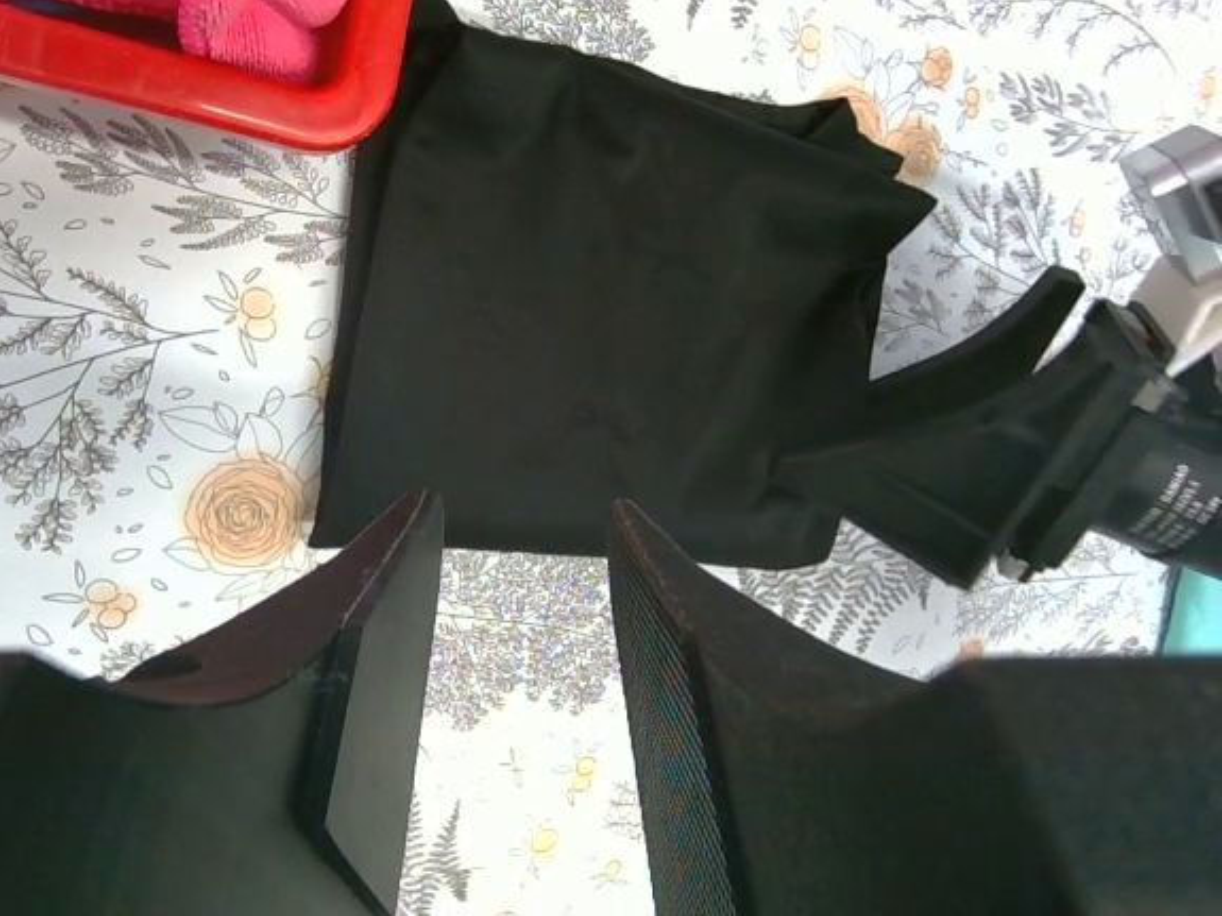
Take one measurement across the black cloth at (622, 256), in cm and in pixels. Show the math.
True span ≈ 18.5 cm
Edge pixels: (541, 551), (671, 84)
Apparent span = √((671 - 541)² + (551 - 84)²) = 485 px
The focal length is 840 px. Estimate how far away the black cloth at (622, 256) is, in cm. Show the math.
Distance from the camera = focal length × true span / apparent span = 840 × 18.5 / 485 = 32.0 cm
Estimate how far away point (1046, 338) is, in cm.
31.4
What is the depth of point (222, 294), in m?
0.27
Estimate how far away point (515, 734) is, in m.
0.34
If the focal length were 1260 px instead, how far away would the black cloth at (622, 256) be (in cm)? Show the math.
Distance from the camera = focal length × true span / apparent span = 1260 × 18.5 / 485 = 48.1 cm
